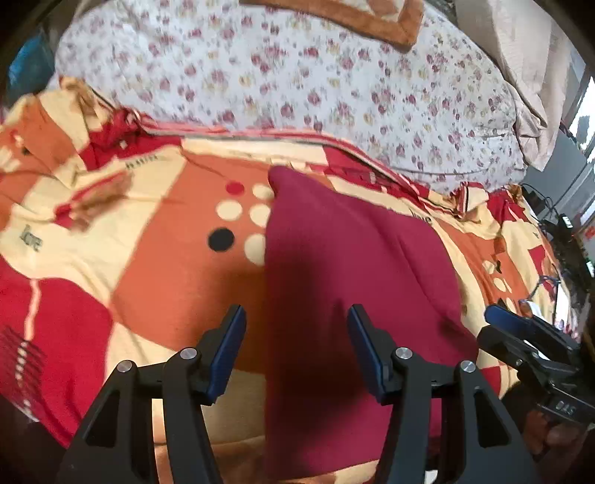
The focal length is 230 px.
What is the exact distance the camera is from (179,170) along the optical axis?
284mm

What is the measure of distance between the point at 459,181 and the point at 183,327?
0.67 meters

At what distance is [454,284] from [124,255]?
317 millimetres

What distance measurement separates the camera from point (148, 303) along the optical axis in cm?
15.9

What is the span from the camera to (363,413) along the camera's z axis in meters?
0.11

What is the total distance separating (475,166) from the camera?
0.47m

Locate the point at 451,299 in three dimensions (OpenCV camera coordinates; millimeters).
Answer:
(137, 44, 168)

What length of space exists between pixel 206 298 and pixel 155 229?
3.87 inches

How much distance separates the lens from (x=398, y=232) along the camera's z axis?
203mm

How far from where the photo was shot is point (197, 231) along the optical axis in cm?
22.0

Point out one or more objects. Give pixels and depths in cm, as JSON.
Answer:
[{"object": "white floral quilt", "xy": [297, 75], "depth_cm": 34.5}, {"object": "patterned bedspread", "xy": [148, 268], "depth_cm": 17.8}, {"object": "dark red garment", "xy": [334, 260], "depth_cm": 15.7}]

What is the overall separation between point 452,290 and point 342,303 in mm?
118

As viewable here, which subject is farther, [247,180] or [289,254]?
[247,180]

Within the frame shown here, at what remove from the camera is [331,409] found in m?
0.11

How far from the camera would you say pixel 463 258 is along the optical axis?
1.122ft

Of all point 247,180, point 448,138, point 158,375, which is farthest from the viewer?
point 448,138

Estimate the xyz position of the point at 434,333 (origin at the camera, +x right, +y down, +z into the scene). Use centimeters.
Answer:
(10.7, 6.6, 14.8)
